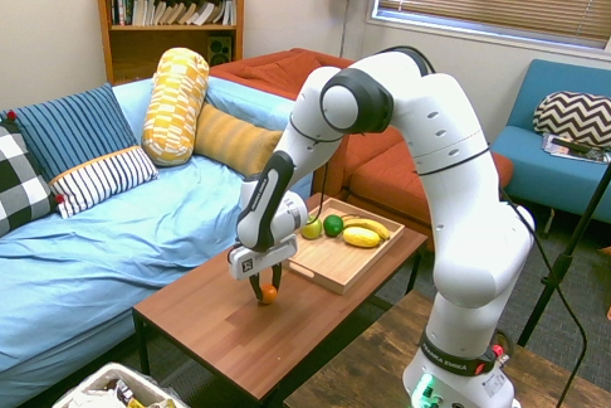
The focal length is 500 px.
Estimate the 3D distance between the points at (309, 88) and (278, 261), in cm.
51.0
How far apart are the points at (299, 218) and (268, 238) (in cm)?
10.6
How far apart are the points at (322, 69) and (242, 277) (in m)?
0.55
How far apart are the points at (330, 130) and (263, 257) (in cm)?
43.3
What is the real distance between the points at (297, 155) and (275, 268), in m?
0.43
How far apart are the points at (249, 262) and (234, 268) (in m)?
0.04
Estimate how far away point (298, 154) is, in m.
0.96
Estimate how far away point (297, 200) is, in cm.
113.2
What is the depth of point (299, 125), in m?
0.95
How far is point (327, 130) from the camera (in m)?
0.93
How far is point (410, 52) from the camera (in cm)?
83.8
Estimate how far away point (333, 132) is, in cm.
93.2
